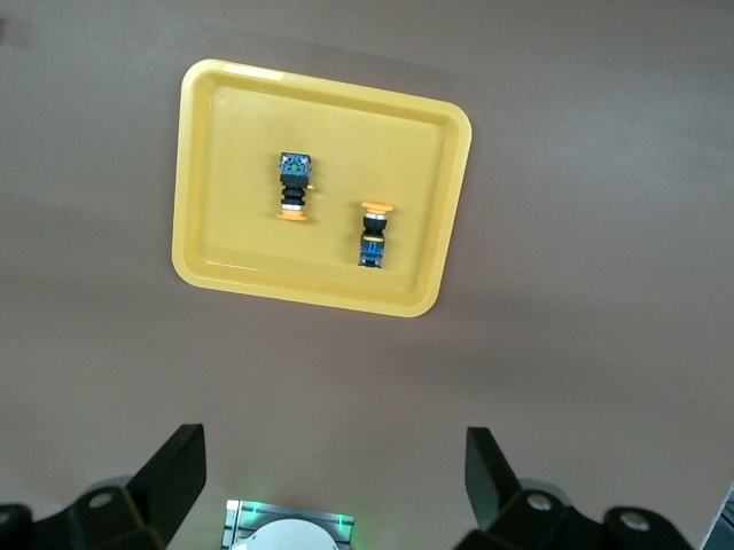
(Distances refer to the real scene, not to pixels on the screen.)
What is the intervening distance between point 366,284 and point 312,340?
4.25 inches

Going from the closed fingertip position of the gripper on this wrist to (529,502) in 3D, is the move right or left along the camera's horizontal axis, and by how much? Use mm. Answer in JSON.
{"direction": "right", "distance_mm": 48}

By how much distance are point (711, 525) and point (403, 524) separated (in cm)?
50.2

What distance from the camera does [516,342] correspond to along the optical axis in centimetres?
61.7

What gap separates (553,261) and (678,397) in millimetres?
297

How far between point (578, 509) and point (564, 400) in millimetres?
203

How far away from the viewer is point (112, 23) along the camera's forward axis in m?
0.496

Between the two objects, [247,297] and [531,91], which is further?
[247,297]

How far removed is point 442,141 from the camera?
540mm

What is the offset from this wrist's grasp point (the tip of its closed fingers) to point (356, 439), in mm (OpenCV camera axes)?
(-10, 179, 486)

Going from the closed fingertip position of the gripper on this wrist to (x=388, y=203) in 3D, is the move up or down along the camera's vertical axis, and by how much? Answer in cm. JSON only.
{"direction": "up", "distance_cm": 15.3}

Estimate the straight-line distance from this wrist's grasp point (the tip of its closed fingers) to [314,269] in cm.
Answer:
42.7

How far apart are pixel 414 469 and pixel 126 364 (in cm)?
44.0

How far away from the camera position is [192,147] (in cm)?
51.3

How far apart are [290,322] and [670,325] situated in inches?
20.86

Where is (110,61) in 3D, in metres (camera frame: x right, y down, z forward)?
(-0.299, -0.249, 0.506)

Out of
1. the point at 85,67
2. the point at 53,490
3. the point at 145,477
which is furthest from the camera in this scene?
the point at 53,490

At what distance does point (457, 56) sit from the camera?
1.699ft

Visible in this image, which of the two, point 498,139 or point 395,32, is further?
point 498,139

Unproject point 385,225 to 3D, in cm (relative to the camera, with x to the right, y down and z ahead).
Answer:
(1.9, -6.3, 53.8)

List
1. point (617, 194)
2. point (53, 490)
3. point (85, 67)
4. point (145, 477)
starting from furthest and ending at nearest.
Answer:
point (53, 490)
point (617, 194)
point (85, 67)
point (145, 477)

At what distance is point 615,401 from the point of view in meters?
0.648

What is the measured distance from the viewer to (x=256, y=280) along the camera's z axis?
22.22 inches

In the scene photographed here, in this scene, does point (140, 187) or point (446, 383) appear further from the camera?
point (446, 383)

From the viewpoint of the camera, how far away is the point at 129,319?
0.589m

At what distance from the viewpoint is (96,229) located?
1.826ft

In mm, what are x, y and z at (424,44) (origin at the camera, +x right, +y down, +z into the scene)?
(64, -271, 513)
